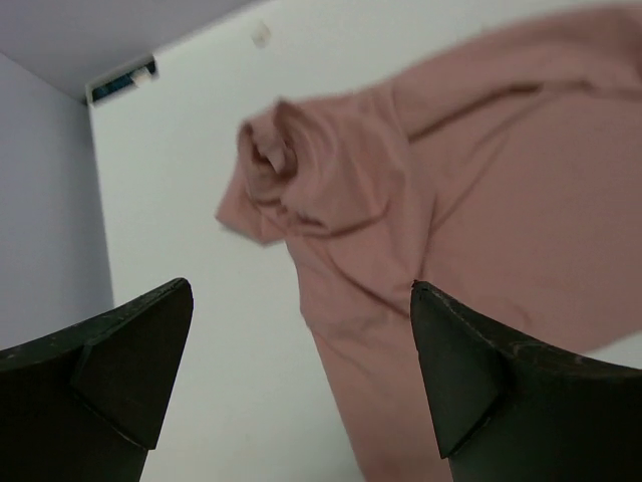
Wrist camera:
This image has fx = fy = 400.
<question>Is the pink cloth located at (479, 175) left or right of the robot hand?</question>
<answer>right</answer>
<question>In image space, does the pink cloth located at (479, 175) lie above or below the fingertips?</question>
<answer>above</answer>
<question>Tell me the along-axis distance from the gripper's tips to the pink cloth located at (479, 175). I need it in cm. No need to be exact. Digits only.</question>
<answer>22</answer>
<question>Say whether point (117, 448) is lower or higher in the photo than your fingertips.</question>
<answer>lower</answer>
